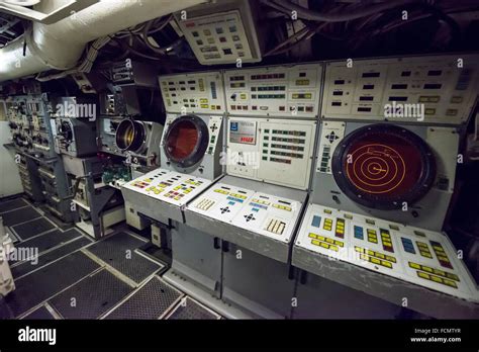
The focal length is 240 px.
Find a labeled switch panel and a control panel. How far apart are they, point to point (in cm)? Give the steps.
Labeled switch panel: at (250, 210), depth ~ 113.3 cm
Control panel: at (387, 170), depth ~ 106.1 cm
Gap in the image plane ~ 63.5 cm
Depth gap = 113.3 - 106.1 = 7.2 cm
Distance = sqrt(gap in the image plane**2 + depth gap**2) = sqrt(63.5**2 + 7.2**2) = 63.9 cm
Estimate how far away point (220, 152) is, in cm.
148.1
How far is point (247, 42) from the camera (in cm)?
113.2
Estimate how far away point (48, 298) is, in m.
1.628
